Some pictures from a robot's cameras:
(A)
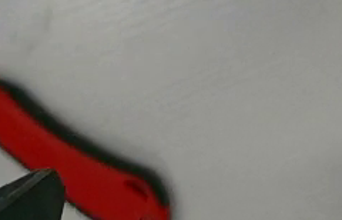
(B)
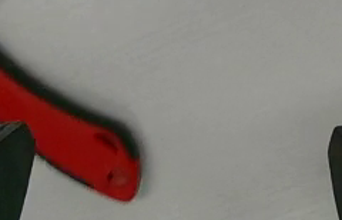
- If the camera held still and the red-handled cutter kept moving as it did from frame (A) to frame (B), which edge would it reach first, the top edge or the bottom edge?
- The top edge
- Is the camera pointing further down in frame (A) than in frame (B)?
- No
